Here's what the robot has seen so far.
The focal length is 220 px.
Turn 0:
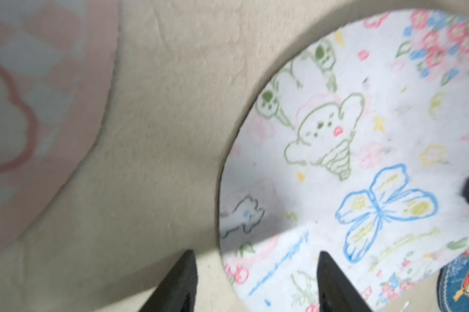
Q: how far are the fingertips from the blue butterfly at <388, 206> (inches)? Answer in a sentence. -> Right now, the blue butterfly at <388, 206> is 2.9 inches from the gripper tips.
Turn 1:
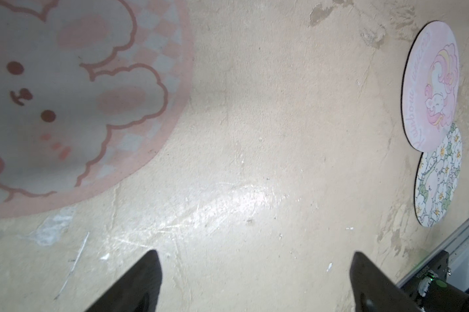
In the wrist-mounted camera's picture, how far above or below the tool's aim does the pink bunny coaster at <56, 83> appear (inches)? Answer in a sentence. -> The up/down move of the end effector in its own frame that lines it up with the pink bunny coaster at <56, 83> is 2.4 inches up.
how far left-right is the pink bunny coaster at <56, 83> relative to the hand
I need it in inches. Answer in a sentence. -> Centering the tool tip on the pink bunny coaster at <56, 83> calls for a sideways translation of 4.4 inches to the left.
